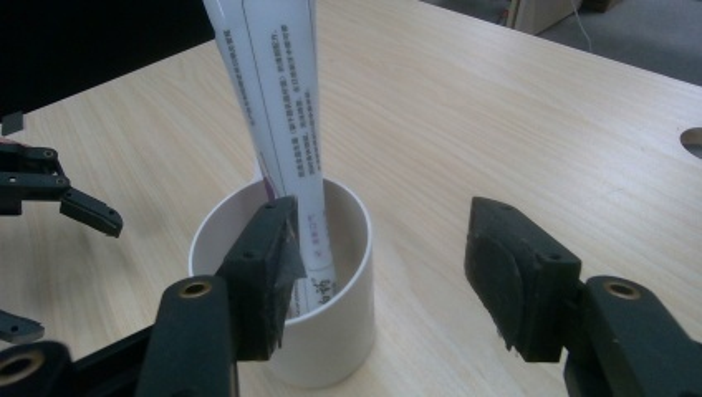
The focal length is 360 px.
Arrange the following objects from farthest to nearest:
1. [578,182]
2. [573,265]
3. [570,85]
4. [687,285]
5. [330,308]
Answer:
[570,85] → [578,182] → [687,285] → [330,308] → [573,265]

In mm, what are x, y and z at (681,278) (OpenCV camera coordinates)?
(206, 50, 223)

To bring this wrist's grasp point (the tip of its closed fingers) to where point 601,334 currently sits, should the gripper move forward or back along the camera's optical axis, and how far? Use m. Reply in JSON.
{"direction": "back", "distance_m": 0.054}

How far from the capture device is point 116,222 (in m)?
0.245

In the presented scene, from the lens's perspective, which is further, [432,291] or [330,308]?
[432,291]

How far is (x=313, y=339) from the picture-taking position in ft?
0.462

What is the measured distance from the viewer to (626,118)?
0.327 meters

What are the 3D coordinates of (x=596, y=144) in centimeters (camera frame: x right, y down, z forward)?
(21.2, -4.6, 30.7)

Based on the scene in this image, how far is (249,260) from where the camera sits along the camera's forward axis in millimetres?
71

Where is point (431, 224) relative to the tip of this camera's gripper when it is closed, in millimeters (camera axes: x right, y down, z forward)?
(51, 13, 155)

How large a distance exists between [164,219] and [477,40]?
0.405m

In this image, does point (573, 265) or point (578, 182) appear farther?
point (578, 182)

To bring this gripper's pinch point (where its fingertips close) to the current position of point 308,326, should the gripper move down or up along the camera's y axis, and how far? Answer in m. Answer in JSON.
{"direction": "down", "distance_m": 0.040}

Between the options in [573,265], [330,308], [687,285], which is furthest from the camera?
[687,285]

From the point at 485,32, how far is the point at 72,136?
0.500 metres

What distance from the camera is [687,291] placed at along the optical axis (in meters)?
0.217

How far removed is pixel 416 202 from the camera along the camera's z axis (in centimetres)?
28.2

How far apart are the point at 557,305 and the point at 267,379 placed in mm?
181

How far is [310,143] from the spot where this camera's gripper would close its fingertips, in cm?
4.4

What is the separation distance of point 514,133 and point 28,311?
404 mm

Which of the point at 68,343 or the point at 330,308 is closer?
the point at 330,308

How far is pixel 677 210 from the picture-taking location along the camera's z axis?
0.256 metres

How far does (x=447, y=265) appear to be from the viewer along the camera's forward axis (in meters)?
0.243

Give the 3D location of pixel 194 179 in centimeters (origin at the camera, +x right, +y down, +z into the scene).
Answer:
(-13.9, -1.7, 32.1)

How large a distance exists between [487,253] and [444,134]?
0.261 m

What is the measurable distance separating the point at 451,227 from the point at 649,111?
0.777ft

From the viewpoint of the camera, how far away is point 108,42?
551 mm
